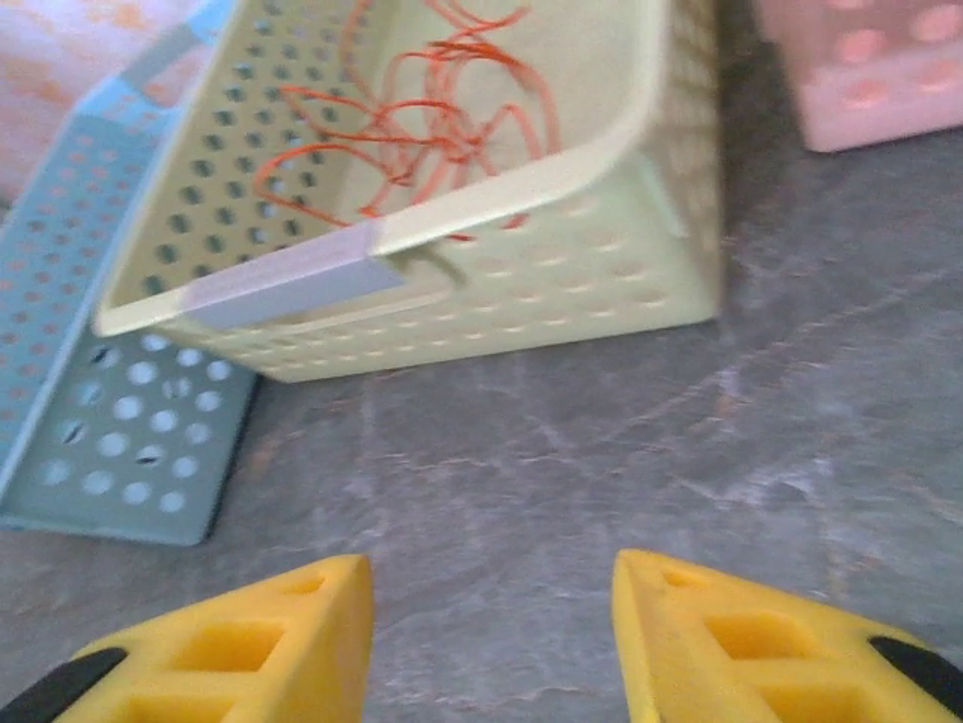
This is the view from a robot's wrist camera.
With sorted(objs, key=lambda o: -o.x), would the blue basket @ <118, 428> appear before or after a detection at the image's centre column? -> after
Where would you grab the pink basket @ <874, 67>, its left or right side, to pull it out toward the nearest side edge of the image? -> right
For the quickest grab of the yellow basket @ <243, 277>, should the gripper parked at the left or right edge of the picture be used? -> left
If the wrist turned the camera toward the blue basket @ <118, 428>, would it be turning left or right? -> left
